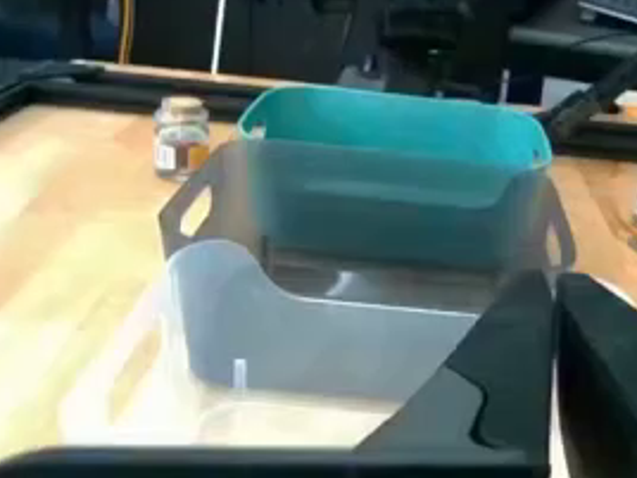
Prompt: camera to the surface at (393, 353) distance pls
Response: 38.6 cm

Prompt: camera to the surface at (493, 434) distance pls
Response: 6.2 cm

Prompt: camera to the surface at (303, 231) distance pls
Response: 52.1 cm

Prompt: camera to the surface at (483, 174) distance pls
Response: 48.1 cm

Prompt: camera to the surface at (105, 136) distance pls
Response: 71.8 cm

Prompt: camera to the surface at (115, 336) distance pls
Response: 43.6 cm

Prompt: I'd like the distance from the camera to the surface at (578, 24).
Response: 108.6 cm

